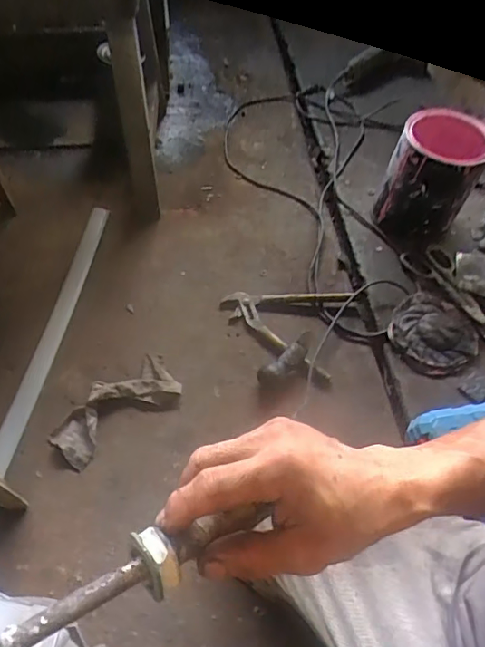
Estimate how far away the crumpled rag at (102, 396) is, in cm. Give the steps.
Edge pixels: (55, 449), (168, 371)
Actual size parallel to the image plane ≈ 22.3 cm
Apparent size = √((168 - 55)² + (449 - 371)²) = 137 px
Focal length ≈ 520 px
Depth = focal length · actual size / apparent size = 520 · 22.3 / 137 = 84.6 cm
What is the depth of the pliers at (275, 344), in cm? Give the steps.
Edge pixels: (219, 303), (346, 302)
Actual size parallel to the image plane ≈ 22.8 cm
Apparent size = √((346 - 219)² + (303 - 302)²) = 127 px
Depth = focal length · actual size / apparent size = 520 · 22.8 / 127 = 93.4 cm
